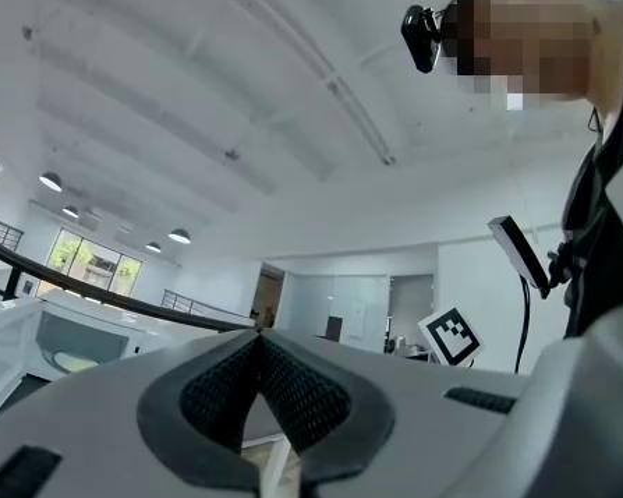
For the log: distance between point (247, 230) and point (241, 237), in feet?
Answer:
~0.8 ft.
please estimate depth for point (386, 204)
Use feet.
Answer:
~10.0 ft.
Tell me: point (247, 230) or point (436, 239), which is nearer the camera?
Answer:
Point (436, 239).
Point (198, 147) or point (344, 45), which one's closer?
Answer:
Point (344, 45).
Tell me the distance from the viewpoint to point (312, 182). Use feet.
Answer:
~13.3 ft.
What distance is there between point (312, 182) and point (386, 204), in feet?
Answer:
~5.3 ft.
Can you measure point (344, 45) to point (436, 239), in feet?
Answer:
~7.8 ft.
